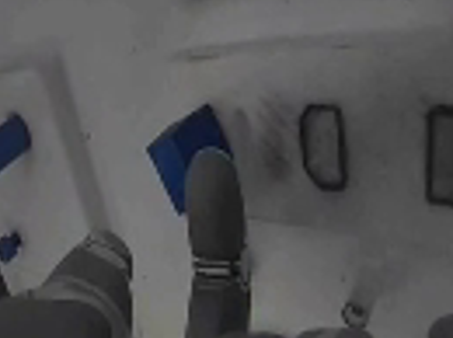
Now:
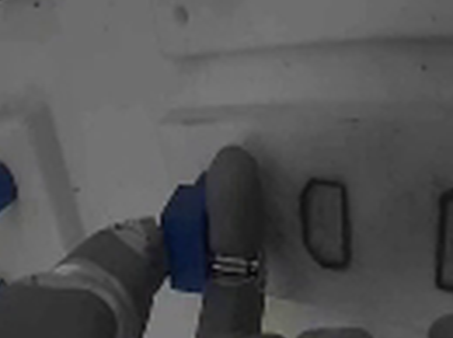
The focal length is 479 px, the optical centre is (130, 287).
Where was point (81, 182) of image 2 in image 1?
[93, 127]
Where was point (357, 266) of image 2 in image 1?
[353, 186]
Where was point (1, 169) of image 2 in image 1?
[15, 118]
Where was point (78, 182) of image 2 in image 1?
[90, 128]
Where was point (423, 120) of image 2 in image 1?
[409, 43]
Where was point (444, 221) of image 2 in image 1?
[431, 136]
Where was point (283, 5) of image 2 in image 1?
out of view
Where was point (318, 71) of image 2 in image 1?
[313, 5]
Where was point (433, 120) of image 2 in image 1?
[418, 43]
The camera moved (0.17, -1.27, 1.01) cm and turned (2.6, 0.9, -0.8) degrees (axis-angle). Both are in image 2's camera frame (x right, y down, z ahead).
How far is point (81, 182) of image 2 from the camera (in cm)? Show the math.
Match in image 1: (93, 127)
Lens distortion: too large to triangulate
Depth by eye ≈ 20.7 cm
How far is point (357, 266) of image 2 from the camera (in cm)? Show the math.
Match in image 1: (353, 186)
Lens distortion: too large to triangulate
Depth by eye ≈ 12.7 cm
